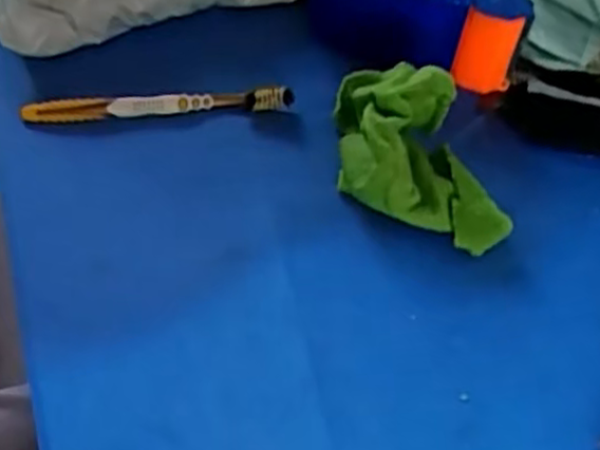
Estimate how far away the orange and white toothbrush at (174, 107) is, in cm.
50.8
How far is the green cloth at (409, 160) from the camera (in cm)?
45.2
